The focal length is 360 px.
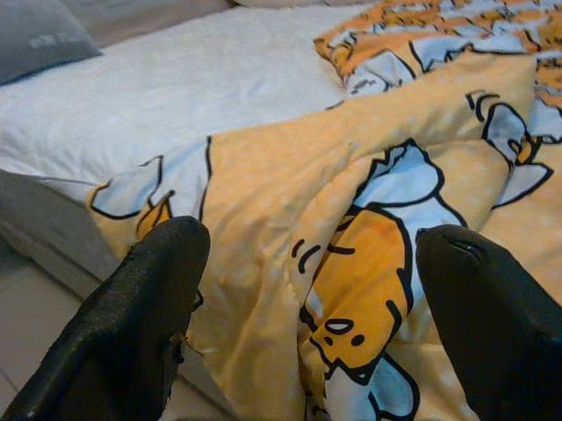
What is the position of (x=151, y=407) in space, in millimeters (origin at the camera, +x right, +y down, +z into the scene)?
(-25, 37, 67)

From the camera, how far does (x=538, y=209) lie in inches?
13.44

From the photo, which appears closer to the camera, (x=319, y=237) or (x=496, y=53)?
(x=319, y=237)

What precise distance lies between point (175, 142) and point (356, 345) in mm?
445

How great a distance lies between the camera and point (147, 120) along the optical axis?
26.79 inches

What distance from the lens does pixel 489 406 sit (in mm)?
71

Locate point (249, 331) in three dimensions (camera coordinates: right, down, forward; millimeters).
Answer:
(-38, 128, 378)

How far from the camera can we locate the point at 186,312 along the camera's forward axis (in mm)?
85

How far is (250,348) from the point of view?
38.5 centimetres

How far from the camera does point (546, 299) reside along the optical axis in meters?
0.065

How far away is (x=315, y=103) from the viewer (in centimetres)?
63.1

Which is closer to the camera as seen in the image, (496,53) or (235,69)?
(496,53)

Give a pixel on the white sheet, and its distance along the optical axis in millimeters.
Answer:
(176, 96), 761 millimeters

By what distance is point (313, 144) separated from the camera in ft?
1.460

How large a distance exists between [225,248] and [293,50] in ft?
2.301

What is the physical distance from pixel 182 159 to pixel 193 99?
0.277 meters

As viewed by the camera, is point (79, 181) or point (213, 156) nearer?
point (213, 156)

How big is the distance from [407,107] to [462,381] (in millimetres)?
407
